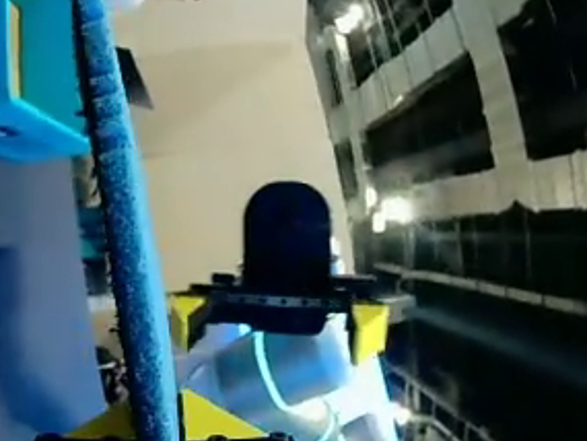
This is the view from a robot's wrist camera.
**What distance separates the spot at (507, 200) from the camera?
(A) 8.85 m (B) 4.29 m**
(B)

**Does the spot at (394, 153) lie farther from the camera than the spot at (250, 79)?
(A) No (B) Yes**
(B)

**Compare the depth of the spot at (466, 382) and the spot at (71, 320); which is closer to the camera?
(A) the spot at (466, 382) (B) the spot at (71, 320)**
(B)

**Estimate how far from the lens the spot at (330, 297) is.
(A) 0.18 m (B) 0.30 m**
(B)

